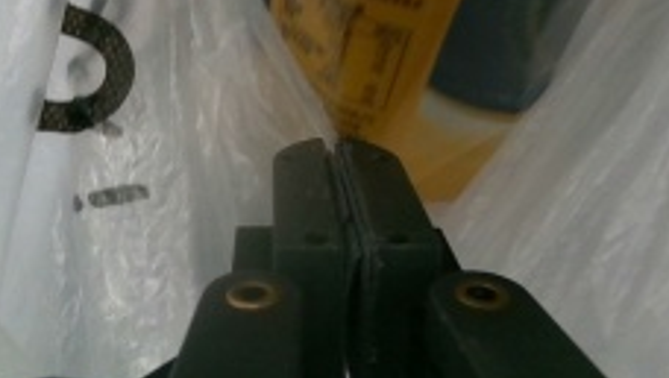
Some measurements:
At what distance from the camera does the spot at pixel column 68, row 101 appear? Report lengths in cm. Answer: 13.7 cm.
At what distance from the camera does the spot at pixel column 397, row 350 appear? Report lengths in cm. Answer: 7.9 cm.
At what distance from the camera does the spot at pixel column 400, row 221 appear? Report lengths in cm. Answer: 8.1 cm.
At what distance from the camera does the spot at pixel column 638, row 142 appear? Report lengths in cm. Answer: 16.1 cm.
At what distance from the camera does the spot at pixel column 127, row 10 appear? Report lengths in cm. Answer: 13.9 cm.
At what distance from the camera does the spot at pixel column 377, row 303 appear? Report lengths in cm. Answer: 7.7 cm.
